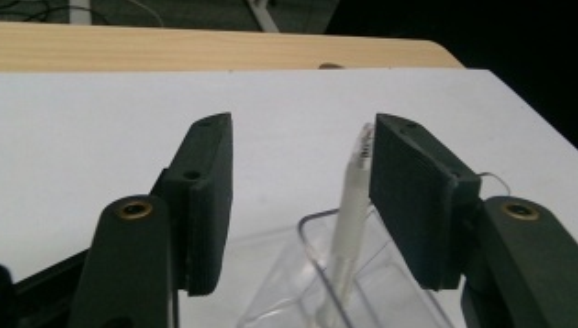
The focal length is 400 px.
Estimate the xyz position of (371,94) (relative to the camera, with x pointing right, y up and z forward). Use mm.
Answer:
(87, 74, 419)

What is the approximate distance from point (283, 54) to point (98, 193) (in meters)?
0.279

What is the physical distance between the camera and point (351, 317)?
24.7 cm

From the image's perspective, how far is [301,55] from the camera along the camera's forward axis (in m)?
0.464

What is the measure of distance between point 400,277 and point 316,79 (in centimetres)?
21.1

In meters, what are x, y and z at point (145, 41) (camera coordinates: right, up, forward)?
(-0.143, 0.123, 0.386)

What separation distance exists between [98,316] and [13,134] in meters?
0.257

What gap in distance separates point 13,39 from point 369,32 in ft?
4.042

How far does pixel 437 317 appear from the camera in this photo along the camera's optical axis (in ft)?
0.876

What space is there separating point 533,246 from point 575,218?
0.410 m

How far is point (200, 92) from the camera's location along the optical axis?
0.335 meters

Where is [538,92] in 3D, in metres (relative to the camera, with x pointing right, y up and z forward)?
(0.550, 0.158, 0.884)

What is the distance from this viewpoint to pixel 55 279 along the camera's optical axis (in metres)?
0.066

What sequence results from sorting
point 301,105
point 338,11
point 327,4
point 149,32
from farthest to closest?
point 327,4 → point 338,11 → point 149,32 → point 301,105

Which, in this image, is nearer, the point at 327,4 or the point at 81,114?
the point at 81,114

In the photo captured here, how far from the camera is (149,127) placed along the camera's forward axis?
0.292 m

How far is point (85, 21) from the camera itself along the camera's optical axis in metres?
1.291

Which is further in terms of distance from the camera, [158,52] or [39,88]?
[158,52]

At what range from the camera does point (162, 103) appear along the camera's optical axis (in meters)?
0.312

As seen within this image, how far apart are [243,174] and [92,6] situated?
1.394 m

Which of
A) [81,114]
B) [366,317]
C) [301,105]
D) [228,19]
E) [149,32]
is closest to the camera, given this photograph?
[366,317]

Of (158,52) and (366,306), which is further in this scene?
(158,52)

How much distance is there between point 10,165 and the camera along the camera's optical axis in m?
0.236
